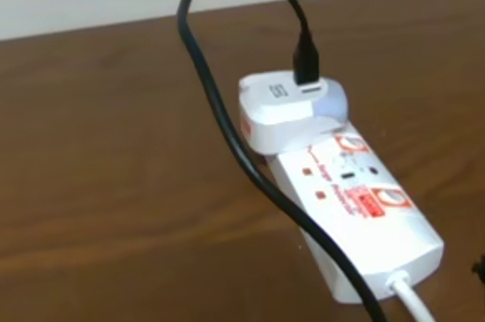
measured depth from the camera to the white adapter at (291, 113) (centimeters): 34
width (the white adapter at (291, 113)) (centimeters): 7
